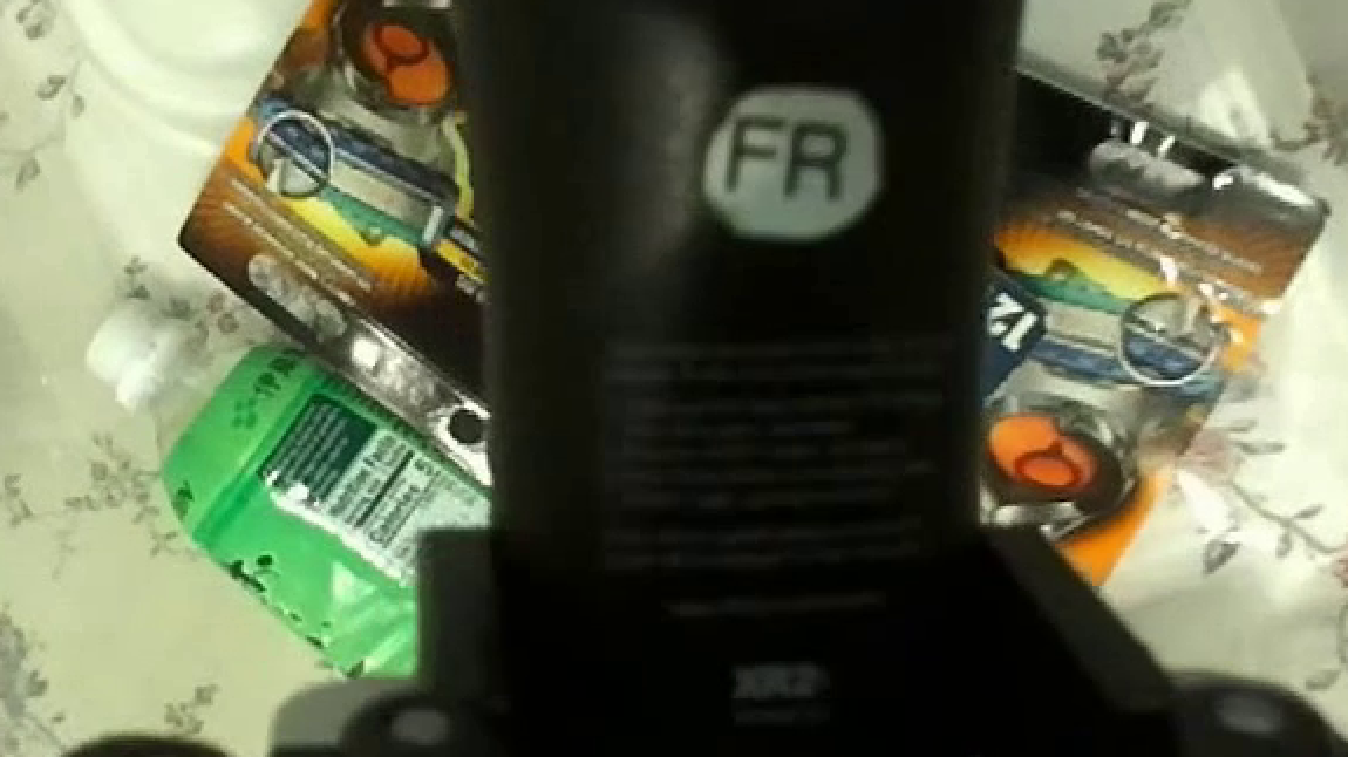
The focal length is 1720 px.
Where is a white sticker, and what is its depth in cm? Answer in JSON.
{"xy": [798, 144], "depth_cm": 13.0}
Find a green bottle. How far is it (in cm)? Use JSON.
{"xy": [308, 483], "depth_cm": 48.6}
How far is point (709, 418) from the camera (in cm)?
13.9
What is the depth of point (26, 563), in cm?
58.5
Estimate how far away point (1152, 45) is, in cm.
42.5
